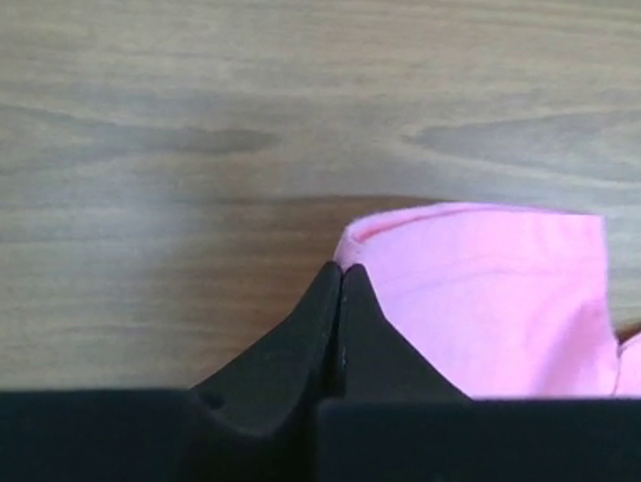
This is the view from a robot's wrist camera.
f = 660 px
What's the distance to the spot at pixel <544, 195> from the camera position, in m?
Depth: 0.261 m.
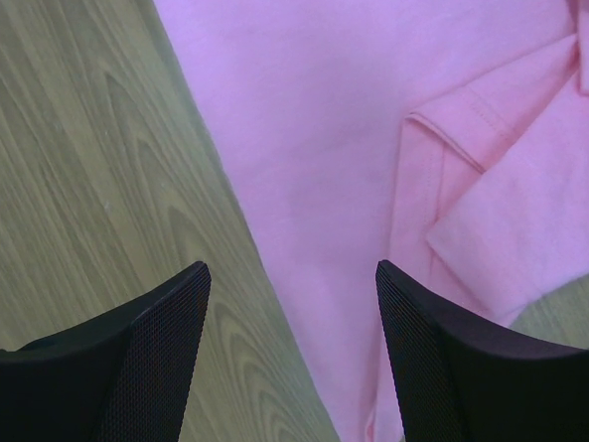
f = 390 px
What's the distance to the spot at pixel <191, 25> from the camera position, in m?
Depth: 0.223 m.
